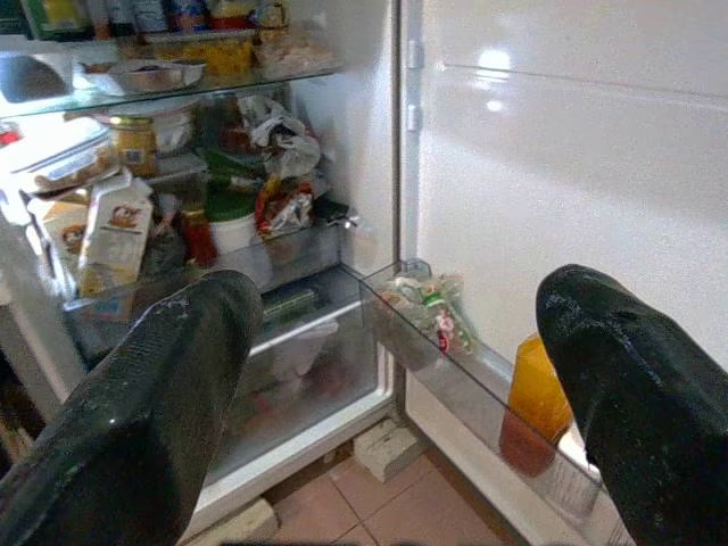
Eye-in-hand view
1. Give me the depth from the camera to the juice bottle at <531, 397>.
Approximately 42 cm.
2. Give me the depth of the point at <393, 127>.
Approximately 64 cm.
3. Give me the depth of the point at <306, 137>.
Approximately 76 cm.
